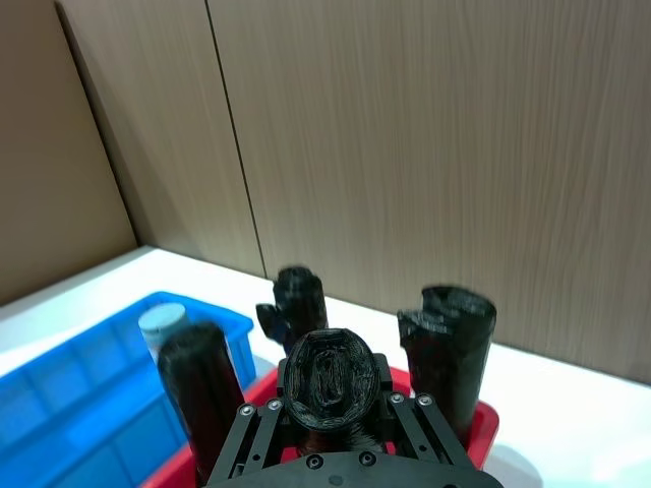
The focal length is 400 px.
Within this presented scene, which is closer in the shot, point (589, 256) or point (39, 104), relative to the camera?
point (589, 256)

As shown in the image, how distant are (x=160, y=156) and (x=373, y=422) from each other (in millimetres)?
696

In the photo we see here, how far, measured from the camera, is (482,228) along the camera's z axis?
1.331 feet

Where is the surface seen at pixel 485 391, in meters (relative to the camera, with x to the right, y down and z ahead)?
(0.159, 0.145, 0.391)

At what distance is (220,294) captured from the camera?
641 millimetres

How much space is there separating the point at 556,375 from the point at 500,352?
5.8 cm

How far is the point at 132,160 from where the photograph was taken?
2.560 feet

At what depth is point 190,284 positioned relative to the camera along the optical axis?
691mm

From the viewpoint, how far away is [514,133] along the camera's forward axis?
0.352 meters

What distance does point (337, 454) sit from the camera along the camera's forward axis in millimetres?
108

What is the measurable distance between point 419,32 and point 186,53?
0.359m

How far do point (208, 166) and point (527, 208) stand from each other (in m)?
0.474

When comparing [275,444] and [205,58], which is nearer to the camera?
[275,444]

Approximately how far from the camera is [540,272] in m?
0.387

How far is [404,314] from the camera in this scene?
24.9cm

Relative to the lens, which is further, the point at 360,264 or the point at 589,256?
the point at 360,264

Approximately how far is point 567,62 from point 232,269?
0.573 metres

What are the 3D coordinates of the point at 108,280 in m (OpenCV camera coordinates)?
(-0.408, 0.067, 0.753)

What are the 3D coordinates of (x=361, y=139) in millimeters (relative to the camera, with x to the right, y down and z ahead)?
(43, -118, 452)

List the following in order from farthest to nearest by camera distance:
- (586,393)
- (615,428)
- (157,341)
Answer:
1. (157,341)
2. (586,393)
3. (615,428)

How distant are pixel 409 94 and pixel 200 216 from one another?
45.1 cm

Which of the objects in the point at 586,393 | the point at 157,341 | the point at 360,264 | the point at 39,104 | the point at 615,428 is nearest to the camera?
the point at 615,428

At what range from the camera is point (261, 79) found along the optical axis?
0.506m
